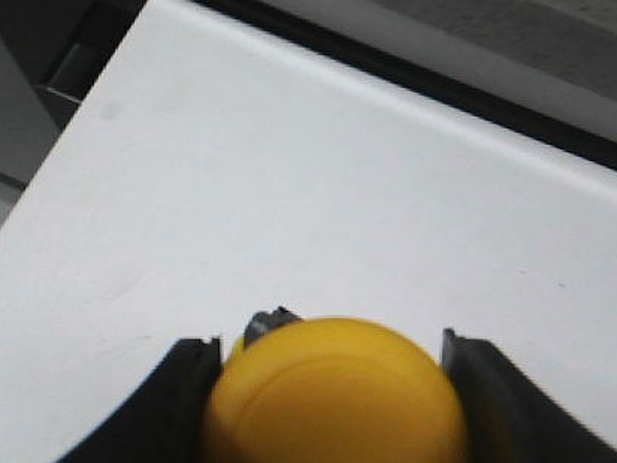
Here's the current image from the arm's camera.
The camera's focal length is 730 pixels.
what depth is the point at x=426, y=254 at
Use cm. 36 centimeters
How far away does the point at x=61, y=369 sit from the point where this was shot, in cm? 34 centimeters
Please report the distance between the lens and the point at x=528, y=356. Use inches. 13 inches
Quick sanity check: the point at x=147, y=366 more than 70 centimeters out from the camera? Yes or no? no
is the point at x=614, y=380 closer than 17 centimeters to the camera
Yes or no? no
